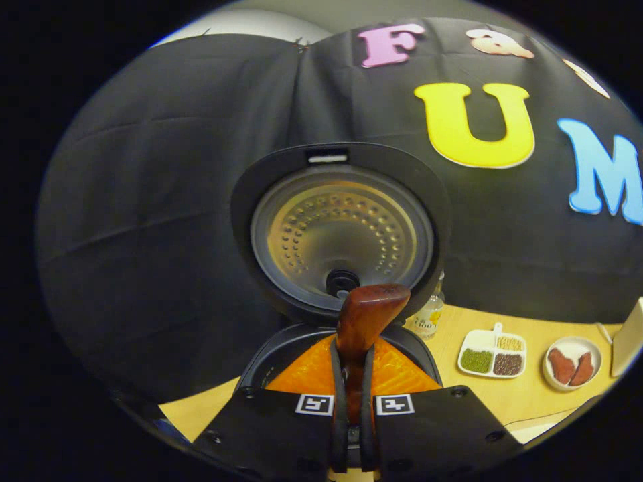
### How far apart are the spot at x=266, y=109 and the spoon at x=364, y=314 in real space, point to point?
Best guess: 0.999 m.

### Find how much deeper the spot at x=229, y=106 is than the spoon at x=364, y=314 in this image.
0.553 m more distance.

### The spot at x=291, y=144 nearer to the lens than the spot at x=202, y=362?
nope

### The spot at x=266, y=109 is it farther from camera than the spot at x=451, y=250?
yep

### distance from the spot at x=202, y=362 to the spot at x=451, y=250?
That's roughly 1.018 m.

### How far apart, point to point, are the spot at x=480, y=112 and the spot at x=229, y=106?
That's roughly 0.892 m.

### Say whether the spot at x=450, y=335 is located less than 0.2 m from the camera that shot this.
nope

